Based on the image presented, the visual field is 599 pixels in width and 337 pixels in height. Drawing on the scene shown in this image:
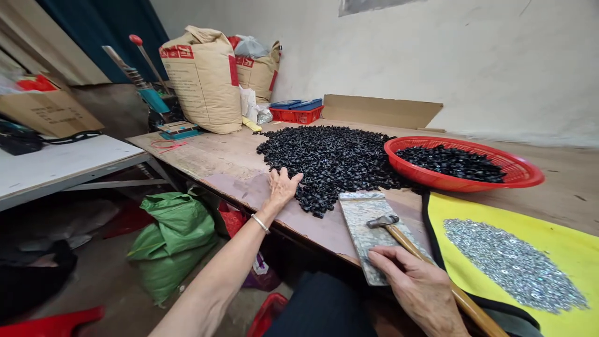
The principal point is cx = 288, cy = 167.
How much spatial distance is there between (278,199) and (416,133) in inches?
36.40

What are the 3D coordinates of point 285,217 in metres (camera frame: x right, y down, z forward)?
(-0.006, 0.152, 0.339)

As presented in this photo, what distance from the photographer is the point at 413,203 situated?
14.54 inches

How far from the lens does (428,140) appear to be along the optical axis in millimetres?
514

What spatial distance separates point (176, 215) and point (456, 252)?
0.834 m

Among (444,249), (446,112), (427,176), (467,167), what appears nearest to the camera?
(444,249)

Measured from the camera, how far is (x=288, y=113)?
0.945 meters

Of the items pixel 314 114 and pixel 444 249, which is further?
pixel 314 114

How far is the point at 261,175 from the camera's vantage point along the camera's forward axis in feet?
1.582

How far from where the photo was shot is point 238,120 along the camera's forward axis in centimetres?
88.2

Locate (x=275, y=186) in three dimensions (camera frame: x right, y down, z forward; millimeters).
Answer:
(-31, 62, 365)

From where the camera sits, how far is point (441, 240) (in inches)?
10.40

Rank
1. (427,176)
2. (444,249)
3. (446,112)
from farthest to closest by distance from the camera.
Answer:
1. (446,112)
2. (427,176)
3. (444,249)

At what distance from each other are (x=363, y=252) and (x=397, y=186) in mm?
271

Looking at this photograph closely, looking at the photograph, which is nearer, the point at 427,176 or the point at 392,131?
the point at 427,176

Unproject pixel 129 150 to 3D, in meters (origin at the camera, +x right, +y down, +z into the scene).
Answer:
(-0.736, -0.107, 0.682)

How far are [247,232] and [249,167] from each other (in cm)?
31.2

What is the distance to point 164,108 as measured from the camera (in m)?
0.737

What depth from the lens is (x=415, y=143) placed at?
1.711 feet

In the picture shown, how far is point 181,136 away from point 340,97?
98.4 centimetres

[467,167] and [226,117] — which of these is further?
[226,117]

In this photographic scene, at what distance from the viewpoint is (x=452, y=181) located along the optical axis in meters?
0.329

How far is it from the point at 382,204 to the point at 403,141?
0.337 meters
